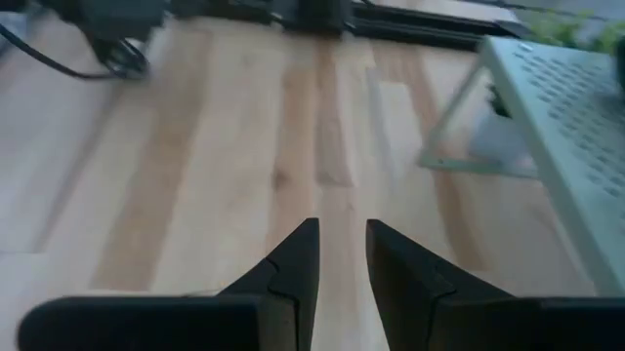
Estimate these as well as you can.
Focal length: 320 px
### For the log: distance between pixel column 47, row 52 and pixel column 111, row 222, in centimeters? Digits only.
27.5

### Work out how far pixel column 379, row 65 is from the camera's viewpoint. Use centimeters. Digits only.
46.7

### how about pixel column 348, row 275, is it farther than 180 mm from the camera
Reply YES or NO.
YES

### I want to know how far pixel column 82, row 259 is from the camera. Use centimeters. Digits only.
25.4

